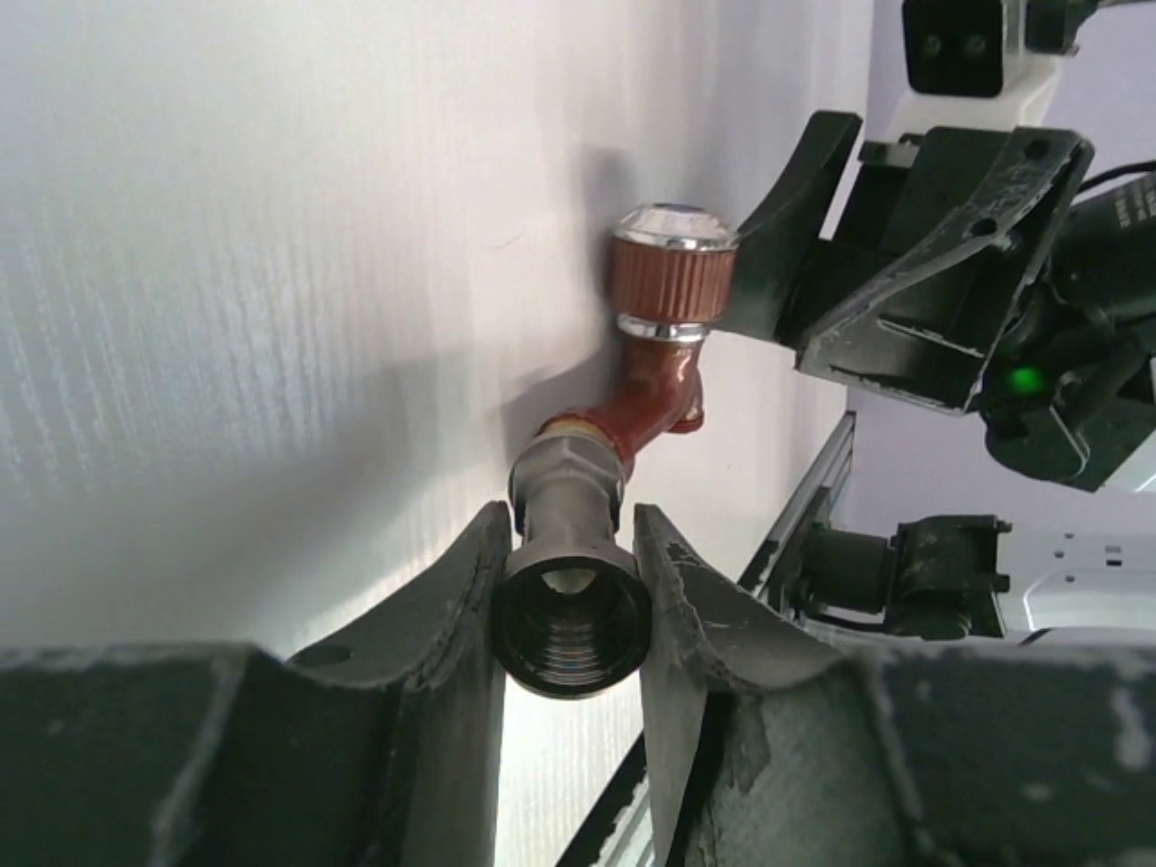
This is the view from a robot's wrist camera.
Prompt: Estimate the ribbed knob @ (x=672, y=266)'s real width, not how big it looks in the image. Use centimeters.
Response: 3.9 cm, roughly.

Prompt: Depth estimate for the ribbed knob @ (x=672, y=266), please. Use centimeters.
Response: 20.8 cm from the camera.

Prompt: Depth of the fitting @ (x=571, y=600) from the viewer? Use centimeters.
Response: That's 12.2 cm.

